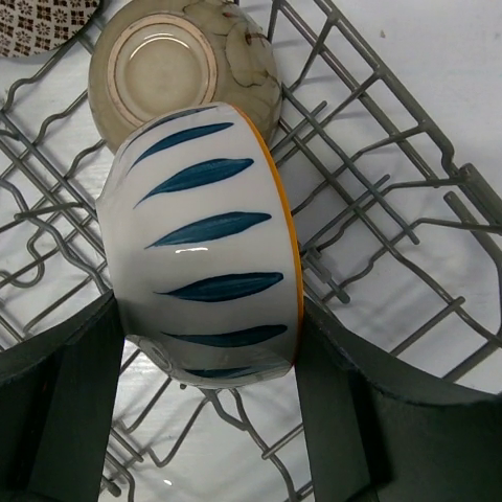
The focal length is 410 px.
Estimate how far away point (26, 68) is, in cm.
26.3
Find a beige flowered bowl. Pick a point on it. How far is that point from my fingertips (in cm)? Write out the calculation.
Where the fingertips would meet: pixel (212, 302), depth ~ 14.9 cm
Beige flowered bowl: pixel (168, 56), depth ~ 19.0 cm
Ahead = object depth - fingertip depth = 19.0 - 14.9 = 4.1 cm
Right of the fingertips ~ -2.2 cm
Down from the fingertips ~ -10.9 cm
Straight-line distance = sqrt(ahead**2 + right**2 + down**2) = sqrt(4.1**2 + (-2.2)**2 + (-10.9)**2) = 11.9 cm
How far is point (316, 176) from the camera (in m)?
0.262
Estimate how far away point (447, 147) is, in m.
0.171
